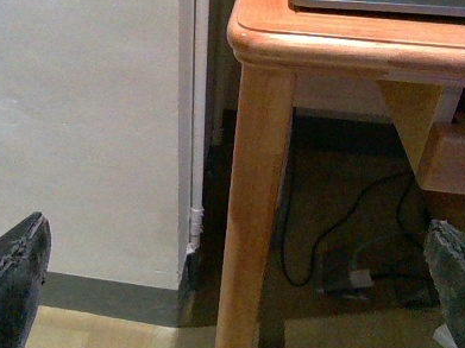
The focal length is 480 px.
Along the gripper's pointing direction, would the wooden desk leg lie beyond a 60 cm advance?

No.

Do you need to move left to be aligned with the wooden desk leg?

No.

